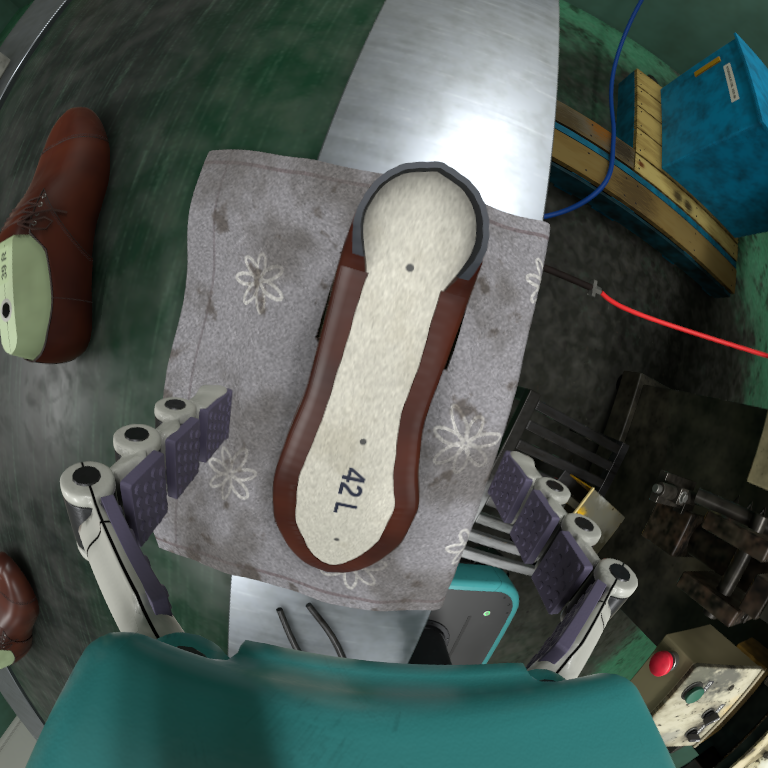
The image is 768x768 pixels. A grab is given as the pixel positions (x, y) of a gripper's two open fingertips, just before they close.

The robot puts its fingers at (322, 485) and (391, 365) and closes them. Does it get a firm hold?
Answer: No

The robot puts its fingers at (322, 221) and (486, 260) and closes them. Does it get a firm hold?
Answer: No

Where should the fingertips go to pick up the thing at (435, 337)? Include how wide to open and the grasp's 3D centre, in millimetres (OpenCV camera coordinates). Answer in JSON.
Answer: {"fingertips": [[285, 413], [424, 437]], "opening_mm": 90, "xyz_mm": [-18, 26, 228]}

